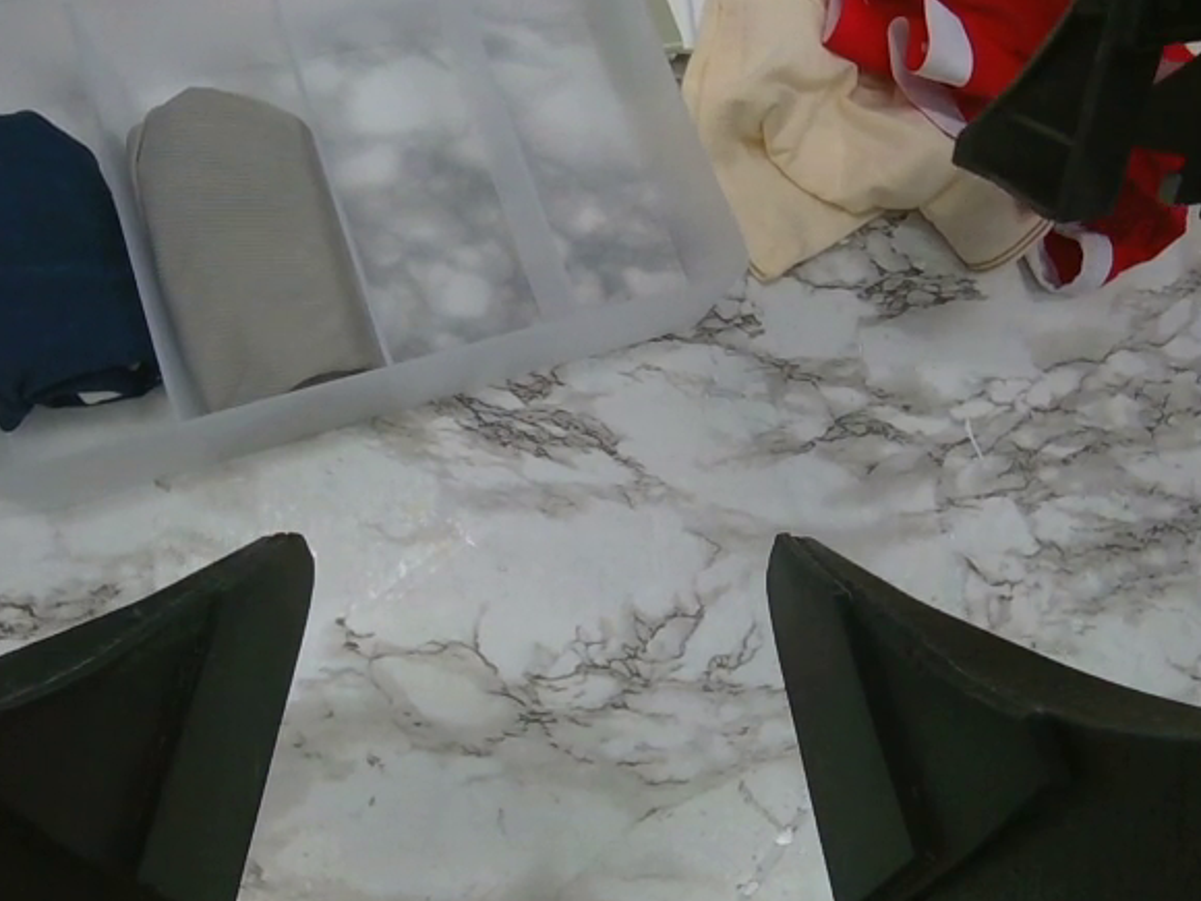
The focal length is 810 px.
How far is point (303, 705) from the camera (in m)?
0.306
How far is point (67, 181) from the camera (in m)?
0.294
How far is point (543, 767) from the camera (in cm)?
31.6
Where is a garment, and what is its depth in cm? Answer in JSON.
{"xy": [266, 307], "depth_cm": 29.2}
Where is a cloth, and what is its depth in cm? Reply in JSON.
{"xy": [21, 210], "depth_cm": 28.6}
